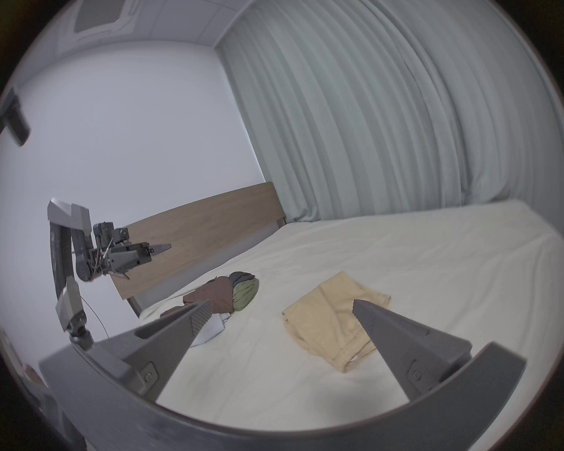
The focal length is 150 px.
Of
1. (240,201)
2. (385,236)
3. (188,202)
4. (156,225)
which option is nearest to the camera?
(385,236)

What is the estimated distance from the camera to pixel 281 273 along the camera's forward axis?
690 millimetres

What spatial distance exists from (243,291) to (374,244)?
24.49 inches

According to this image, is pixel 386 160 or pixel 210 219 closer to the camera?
pixel 386 160

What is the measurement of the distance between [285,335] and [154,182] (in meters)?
1.179

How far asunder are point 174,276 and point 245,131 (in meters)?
1.487

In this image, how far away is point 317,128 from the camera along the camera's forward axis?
3.309ft

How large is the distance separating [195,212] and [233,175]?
506mm

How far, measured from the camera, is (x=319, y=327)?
0.306 meters

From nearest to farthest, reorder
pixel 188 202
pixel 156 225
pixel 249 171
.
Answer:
pixel 156 225
pixel 188 202
pixel 249 171

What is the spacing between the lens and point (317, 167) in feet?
3.935

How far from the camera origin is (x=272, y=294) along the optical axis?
56.1 centimetres

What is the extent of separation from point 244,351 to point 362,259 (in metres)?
0.538

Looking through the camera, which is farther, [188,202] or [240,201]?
[240,201]

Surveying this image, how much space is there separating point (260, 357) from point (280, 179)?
4.448 ft

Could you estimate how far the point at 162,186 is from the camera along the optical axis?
88.3cm

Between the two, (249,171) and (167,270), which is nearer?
(167,270)

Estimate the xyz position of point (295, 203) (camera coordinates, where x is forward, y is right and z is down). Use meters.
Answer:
(1.435, 0.131, -0.219)

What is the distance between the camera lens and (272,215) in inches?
58.56

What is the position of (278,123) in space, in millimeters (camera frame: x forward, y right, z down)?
(1212, -24, -925)

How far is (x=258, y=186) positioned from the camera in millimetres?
1409

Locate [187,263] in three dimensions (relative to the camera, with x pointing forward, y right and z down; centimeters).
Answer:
(90.1, -62.7, 24.8)

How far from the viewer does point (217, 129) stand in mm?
1213
